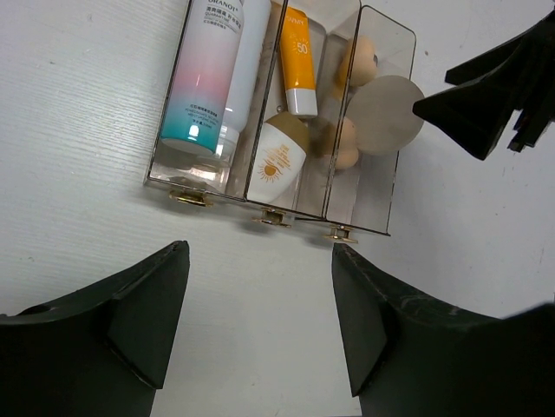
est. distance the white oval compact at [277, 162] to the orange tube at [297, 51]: 4.6 inches
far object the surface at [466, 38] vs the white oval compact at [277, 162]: the surface at [466, 38]
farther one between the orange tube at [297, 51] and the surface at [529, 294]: the surface at [529, 294]
